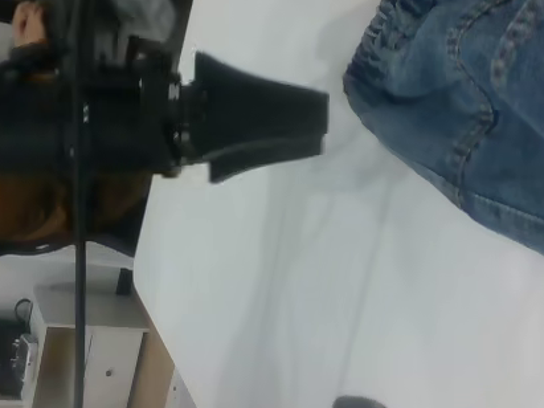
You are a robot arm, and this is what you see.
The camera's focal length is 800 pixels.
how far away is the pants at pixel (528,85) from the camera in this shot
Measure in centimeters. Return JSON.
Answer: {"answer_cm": 35.3}
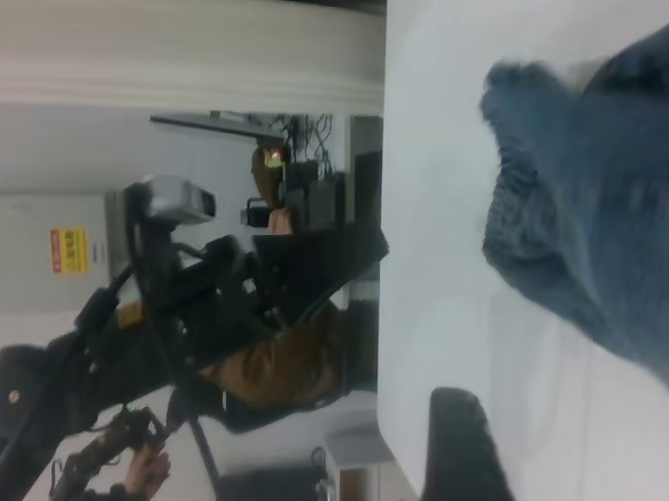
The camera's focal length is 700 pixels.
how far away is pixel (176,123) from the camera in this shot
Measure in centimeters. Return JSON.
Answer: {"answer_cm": 212.1}
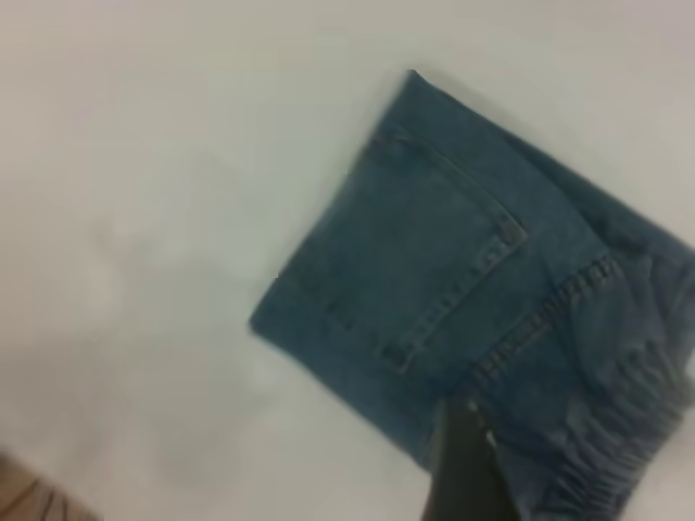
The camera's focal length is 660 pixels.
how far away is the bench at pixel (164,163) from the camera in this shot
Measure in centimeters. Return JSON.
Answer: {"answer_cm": 47.9}
